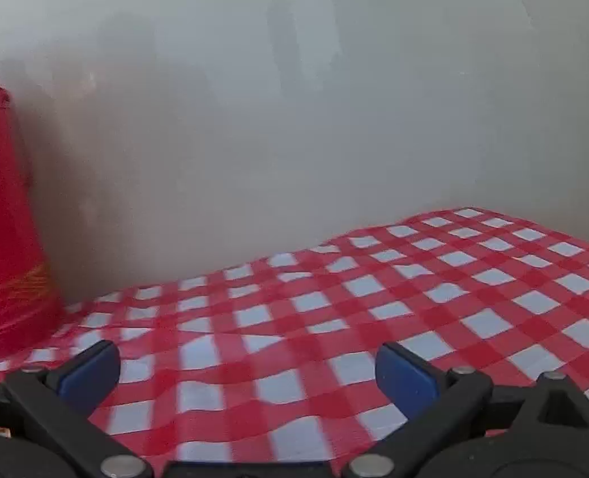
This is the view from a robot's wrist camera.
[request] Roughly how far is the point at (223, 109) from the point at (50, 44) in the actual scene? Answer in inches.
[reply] 9.9 inches.
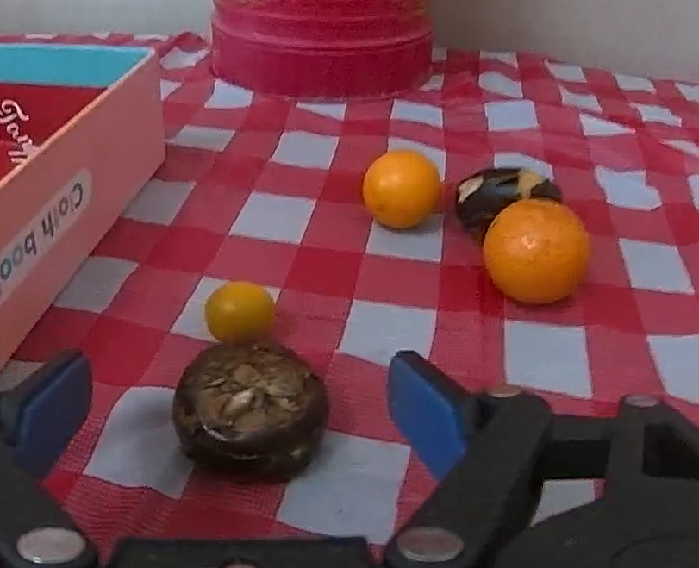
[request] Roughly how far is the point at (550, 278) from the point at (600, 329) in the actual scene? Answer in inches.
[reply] 1.2 inches.
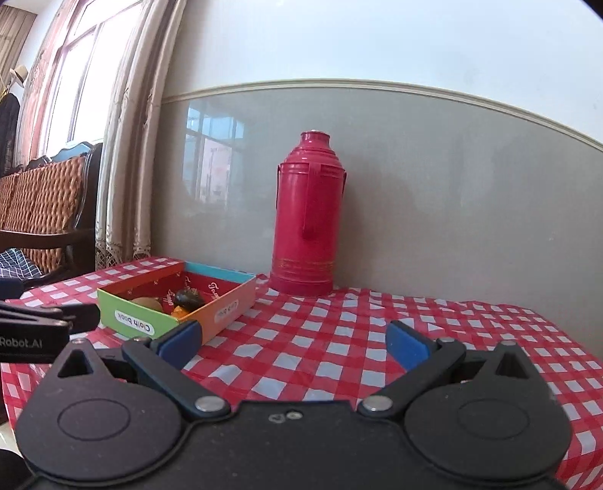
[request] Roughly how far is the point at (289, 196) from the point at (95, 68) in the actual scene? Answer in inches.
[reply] 60.9 inches.
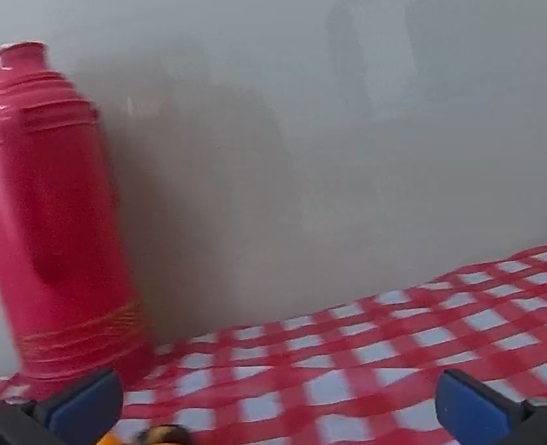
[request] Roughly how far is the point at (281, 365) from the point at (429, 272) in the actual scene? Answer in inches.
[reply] 10.5 inches.
